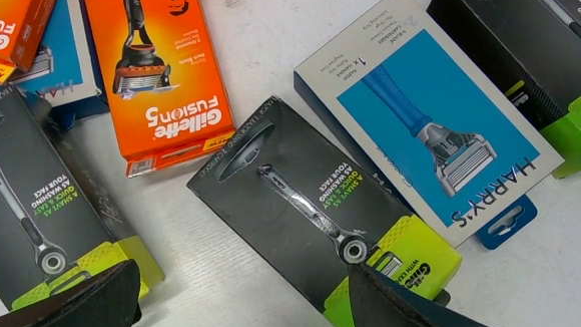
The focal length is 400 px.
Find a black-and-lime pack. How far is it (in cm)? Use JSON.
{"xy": [311, 211], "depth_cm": 28.4}
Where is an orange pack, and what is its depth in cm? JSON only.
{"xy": [158, 65], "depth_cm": 34.0}
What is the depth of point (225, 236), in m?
0.342
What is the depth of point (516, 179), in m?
0.294
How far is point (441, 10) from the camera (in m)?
0.318
